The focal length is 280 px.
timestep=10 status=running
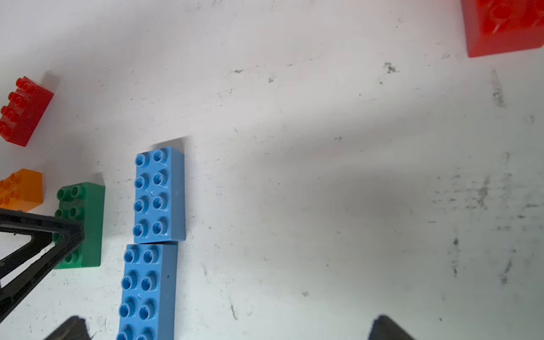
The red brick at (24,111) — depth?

259 millimetres

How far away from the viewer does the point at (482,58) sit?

182 millimetres

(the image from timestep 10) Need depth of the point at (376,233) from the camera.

174 millimetres

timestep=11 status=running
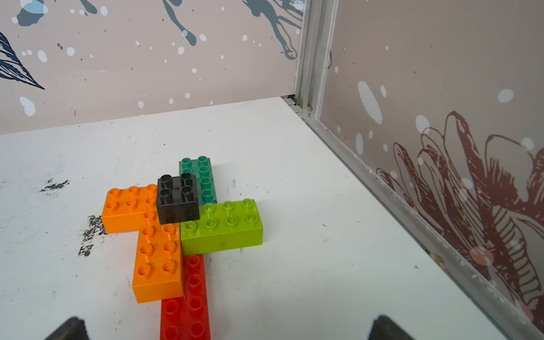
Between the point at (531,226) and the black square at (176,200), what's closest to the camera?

the black square at (176,200)

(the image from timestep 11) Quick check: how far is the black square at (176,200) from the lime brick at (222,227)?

42 millimetres

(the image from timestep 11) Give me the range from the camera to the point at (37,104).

383 millimetres

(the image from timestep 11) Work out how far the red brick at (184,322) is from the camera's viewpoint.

181 millimetres

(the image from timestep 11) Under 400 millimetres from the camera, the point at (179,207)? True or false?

true

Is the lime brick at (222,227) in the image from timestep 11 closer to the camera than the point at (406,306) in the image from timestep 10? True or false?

false

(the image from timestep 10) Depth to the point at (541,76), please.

173 millimetres

